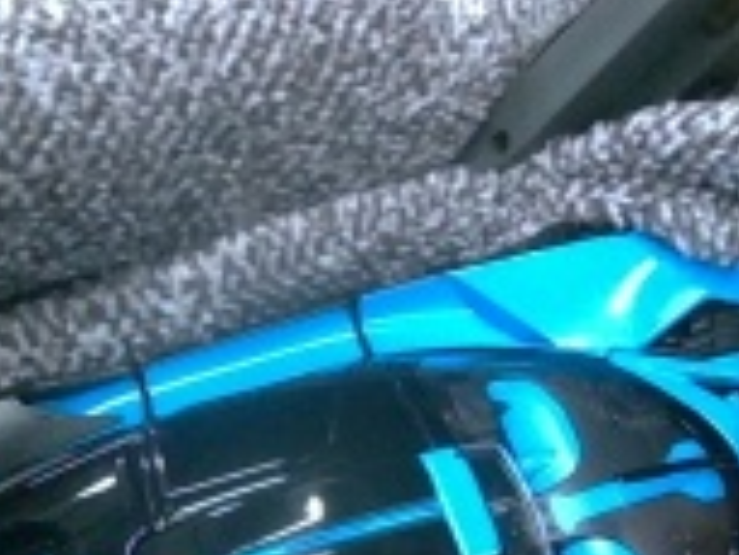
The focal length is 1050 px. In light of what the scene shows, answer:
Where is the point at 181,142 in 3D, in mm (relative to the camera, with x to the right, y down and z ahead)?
(-20, -14, 111)

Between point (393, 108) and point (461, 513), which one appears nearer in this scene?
point (461, 513)

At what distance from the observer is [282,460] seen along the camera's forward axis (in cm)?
10.5

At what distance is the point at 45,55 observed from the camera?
103mm

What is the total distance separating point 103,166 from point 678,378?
0.067 m

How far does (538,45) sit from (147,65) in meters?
0.049

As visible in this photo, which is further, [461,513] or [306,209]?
[306,209]

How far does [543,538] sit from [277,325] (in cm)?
3.8

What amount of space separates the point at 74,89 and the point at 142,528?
0.044 meters

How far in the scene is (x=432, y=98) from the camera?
0.126 metres

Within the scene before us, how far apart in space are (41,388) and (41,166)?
0.025m

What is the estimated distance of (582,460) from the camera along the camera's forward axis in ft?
0.358

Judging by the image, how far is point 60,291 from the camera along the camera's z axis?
114 mm

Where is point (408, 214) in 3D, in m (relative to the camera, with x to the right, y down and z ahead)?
(0.005, -0.007, 0.126)

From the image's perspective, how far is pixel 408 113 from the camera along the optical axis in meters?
0.125

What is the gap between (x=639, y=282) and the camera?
12.5 centimetres

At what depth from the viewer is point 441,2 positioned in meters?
0.126

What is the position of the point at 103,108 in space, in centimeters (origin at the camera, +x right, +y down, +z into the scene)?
(-2.7, -1.7, 10.5)

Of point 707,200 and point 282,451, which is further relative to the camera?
point 707,200

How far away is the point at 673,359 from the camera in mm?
120
